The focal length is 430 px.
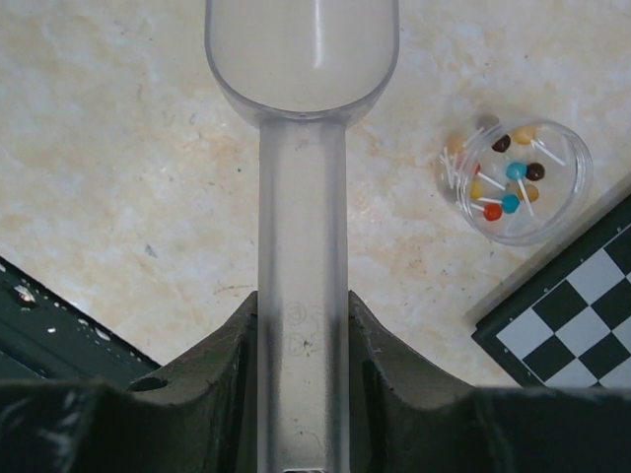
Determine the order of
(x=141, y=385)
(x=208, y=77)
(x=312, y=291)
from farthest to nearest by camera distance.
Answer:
(x=208, y=77)
(x=312, y=291)
(x=141, y=385)

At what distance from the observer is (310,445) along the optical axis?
10.4cm

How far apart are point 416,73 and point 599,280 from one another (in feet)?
0.730

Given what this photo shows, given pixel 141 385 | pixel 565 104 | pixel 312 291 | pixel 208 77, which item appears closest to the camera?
pixel 141 385

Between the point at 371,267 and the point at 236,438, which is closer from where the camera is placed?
the point at 236,438

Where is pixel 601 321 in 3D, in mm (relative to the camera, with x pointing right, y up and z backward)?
(240, -72, -353)

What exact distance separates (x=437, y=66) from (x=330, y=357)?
0.257 metres

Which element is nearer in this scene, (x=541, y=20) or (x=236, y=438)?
(x=236, y=438)

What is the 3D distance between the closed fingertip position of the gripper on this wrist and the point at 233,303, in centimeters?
21.2

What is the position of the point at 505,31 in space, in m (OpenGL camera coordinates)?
(0.133, 0.144, -0.296)

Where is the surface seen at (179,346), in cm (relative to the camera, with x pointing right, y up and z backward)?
(-11.4, -9.3, -35.8)

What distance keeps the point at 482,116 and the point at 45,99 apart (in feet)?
1.014

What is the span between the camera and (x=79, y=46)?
0.282m

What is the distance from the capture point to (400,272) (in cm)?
35.0

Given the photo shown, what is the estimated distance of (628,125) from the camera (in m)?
0.323

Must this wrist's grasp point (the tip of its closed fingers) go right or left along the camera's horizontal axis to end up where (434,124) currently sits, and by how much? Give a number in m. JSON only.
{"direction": "right", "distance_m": 0.090}

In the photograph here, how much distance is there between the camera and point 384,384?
7.0cm

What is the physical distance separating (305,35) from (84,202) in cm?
26.3

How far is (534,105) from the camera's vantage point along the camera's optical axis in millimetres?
314

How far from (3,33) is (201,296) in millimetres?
223

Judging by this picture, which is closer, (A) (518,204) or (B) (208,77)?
(B) (208,77)

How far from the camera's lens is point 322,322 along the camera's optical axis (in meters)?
0.111

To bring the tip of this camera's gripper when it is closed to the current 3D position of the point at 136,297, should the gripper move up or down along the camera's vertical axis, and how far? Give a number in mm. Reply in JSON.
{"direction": "down", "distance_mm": 27}

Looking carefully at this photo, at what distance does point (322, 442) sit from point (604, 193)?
340 mm

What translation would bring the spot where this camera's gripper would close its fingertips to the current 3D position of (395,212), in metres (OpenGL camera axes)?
(0.066, 0.040, -0.184)

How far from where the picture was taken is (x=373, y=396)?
0.072 m

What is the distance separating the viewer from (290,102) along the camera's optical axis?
0.375ft
